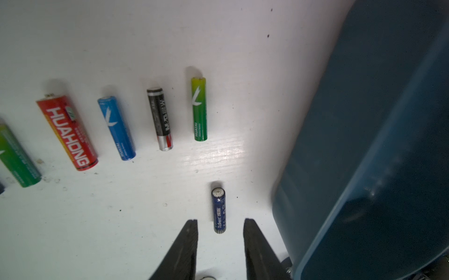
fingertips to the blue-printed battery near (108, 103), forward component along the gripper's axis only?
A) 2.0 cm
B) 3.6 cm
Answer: B
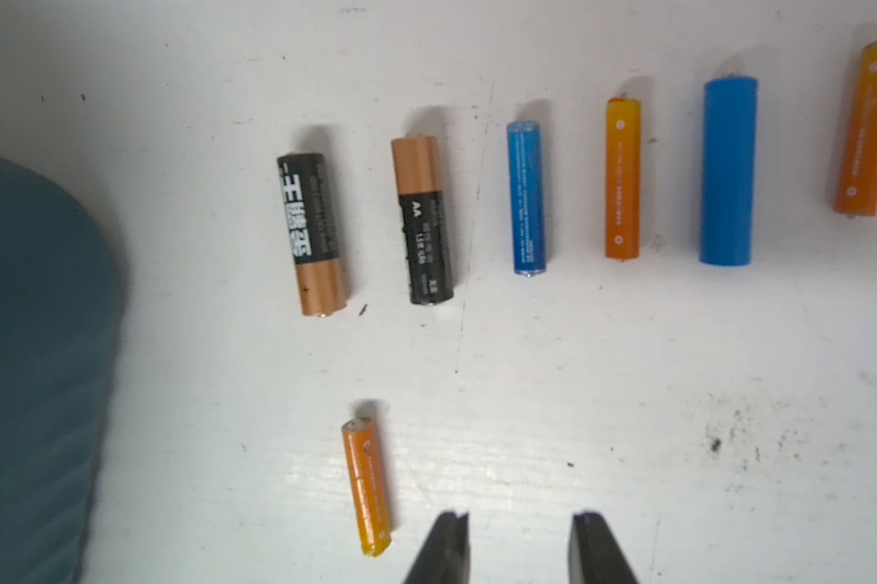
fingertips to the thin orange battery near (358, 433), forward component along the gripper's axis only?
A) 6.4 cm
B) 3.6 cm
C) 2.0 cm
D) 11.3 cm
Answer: A
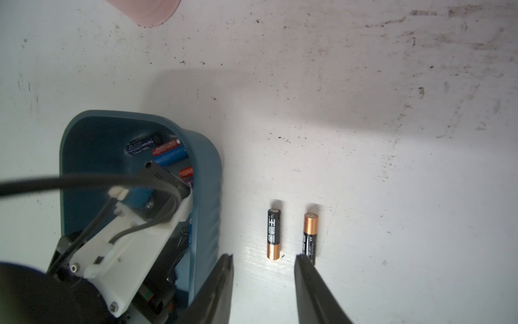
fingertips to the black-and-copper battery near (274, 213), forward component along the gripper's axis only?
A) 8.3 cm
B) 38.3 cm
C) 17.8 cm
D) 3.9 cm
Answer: A
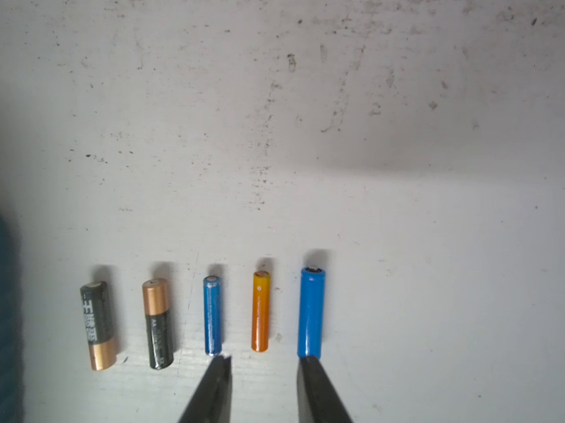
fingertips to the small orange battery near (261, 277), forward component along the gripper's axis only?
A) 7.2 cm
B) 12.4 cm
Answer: A
